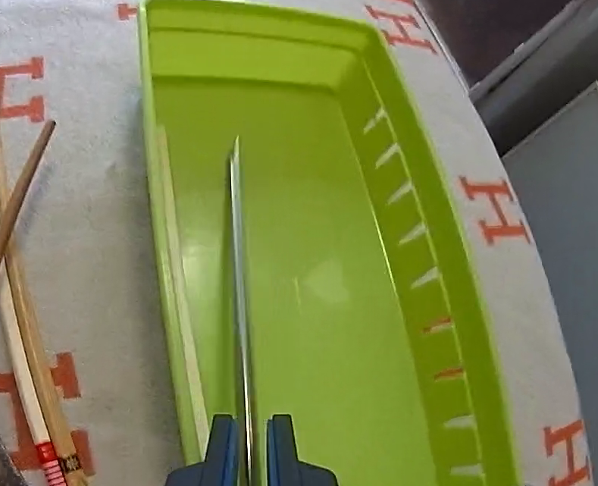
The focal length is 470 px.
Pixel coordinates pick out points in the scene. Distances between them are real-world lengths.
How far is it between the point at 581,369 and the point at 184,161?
0.576 metres

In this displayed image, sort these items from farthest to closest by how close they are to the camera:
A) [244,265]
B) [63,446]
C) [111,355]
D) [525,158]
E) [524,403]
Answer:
[525,158] > [524,403] > [244,265] > [111,355] > [63,446]

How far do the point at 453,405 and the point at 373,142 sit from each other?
127 mm

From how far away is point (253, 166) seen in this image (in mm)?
209

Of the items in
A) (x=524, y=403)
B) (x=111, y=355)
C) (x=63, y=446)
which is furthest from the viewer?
(x=524, y=403)

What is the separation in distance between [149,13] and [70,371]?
0.149 metres

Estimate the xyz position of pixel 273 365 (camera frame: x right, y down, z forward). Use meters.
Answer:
(-0.009, 0.047, 0.175)

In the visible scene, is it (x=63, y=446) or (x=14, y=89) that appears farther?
(x=14, y=89)

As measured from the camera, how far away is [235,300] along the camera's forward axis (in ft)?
0.577

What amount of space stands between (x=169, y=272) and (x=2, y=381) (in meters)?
0.079

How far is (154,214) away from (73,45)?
0.140 meters

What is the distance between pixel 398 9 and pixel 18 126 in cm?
28.2

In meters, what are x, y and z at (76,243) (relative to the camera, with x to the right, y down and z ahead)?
(-0.086, -0.001, 0.166)

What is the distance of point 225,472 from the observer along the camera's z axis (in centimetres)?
9.1

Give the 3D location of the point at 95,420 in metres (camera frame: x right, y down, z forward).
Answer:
(-0.071, 0.061, 0.143)

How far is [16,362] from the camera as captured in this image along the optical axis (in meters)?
0.136

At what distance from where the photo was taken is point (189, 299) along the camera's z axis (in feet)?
0.563

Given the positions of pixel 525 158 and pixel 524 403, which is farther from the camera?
pixel 525 158

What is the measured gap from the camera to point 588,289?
20.84 inches

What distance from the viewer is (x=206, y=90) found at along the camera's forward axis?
0.218 metres

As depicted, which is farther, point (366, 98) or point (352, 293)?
point (366, 98)

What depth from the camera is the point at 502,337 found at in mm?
228

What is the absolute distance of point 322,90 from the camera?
24.6 centimetres
